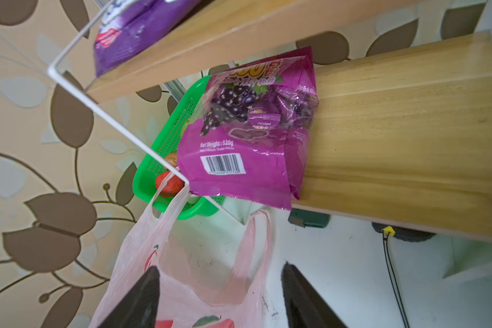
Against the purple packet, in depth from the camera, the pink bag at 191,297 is farther.
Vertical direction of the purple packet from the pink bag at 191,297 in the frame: up
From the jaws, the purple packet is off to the right as seen in the photo.
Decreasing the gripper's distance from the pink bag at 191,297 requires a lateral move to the left.
